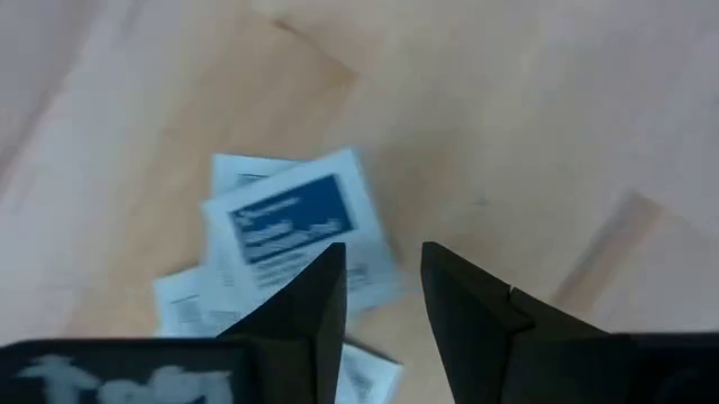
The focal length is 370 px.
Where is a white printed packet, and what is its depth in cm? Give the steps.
Location: (303, 209)
Edge pixels: (230, 268), (377, 216)
Span in pixels = sqrt((377 - 230)**2 + (268 - 216)**2) = 156 px
True span ~ 5.1 cm
Distance from the camera = focal length * true span / span in pixels = 370 * 5.1 / 156 = 12.1 cm
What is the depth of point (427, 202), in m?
0.114
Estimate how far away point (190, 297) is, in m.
0.121
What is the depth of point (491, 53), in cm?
10.9
